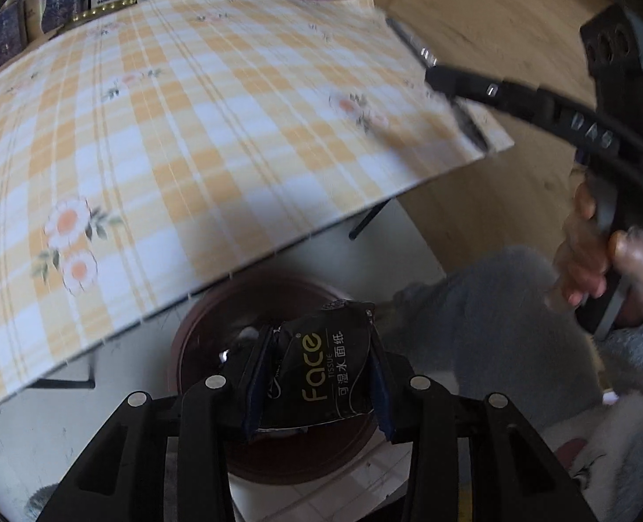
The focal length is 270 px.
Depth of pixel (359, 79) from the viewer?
I'd estimate 287 mm.
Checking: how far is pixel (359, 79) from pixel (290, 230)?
About 252 mm apart.
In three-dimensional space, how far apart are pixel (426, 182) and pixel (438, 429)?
Roughly 243 mm.
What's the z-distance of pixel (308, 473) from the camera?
Somewhere near 240 mm.
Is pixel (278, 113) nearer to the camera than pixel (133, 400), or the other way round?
Pixel (133, 400) is closer to the camera.
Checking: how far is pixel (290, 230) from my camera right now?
Somewhere near 169 mm.
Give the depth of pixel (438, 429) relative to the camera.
Approximately 55 mm.
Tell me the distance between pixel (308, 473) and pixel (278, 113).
It's about 376 mm.
